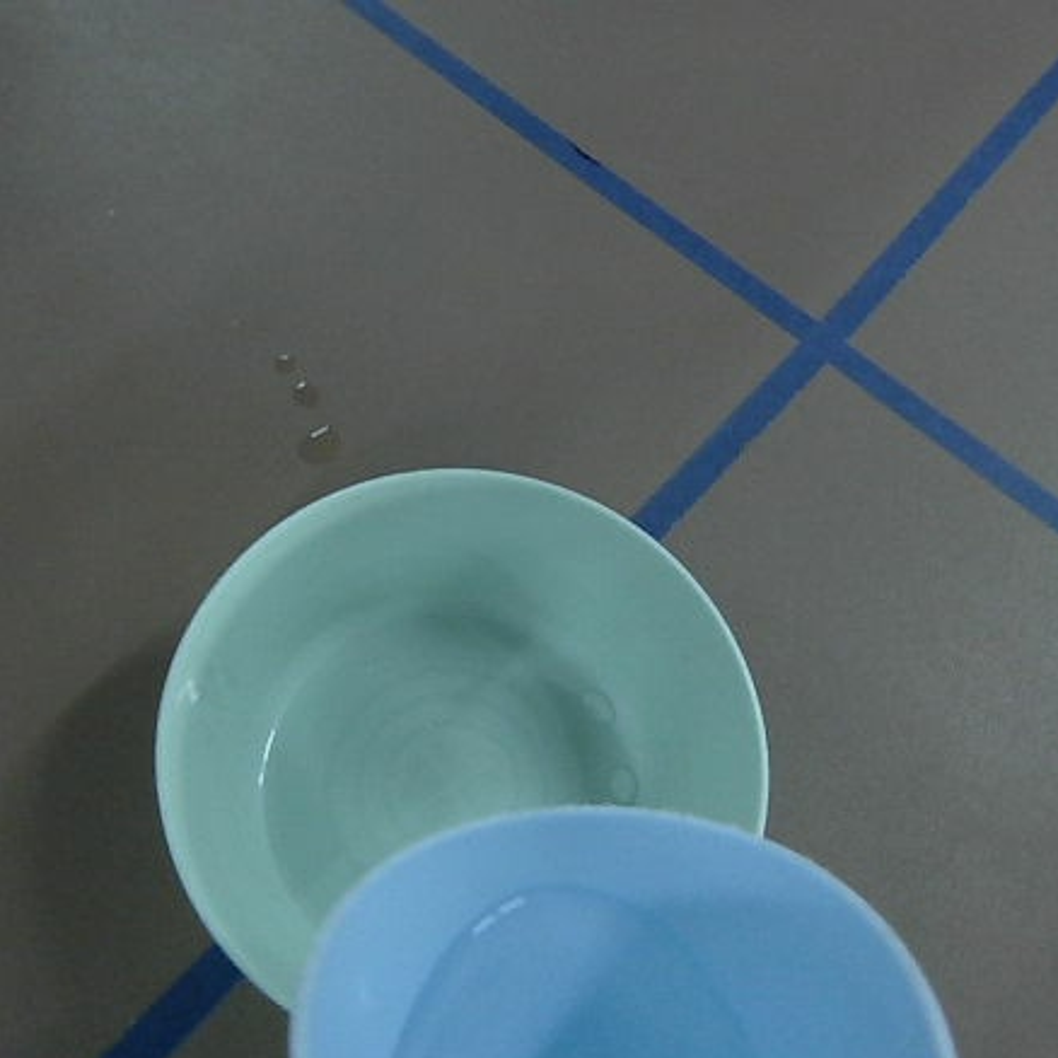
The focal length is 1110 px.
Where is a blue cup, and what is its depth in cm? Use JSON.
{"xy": [583, 979], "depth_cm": 15.6}
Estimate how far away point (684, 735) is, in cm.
24.3
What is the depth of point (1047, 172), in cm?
36.7
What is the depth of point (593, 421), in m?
0.30
